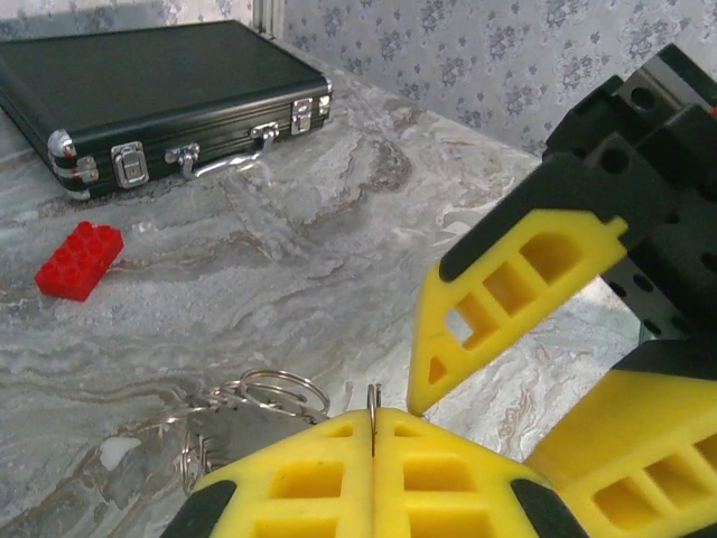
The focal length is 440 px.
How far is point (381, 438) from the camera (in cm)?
7.6
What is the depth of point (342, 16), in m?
0.743
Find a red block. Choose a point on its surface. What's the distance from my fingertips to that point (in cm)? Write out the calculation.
Where the fingertips would meet: at (370, 435), depth ≈ 9.3 cm
Red block: at (78, 260), depth ≈ 32.4 cm
Ahead = object depth − fingertip depth = 32.4 − 9.3 = 23.1 cm
Right of the fingertips ≈ -21.4 cm
Down from the fingertips ≈ -4.2 cm
Distance = √(ahead² + right² + down²) = √(23.1² + (-21.4)² + (-4.2)²) = 31.8 cm
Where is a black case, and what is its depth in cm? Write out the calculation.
Pixel: (156, 95)
Edge pixels: (15, 123), (332, 94)
Apparent size = √((332 − 15)² + (123 − 94)²) = 318 px
Physical size ≈ 31.2 cm
Distance from the camera = focal length × physical size ÷ apparent size = 440 × 31.2 ÷ 318 = 43.2 cm
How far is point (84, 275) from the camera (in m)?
0.322
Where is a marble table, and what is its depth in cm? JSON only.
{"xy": [336, 259], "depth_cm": 40.8}
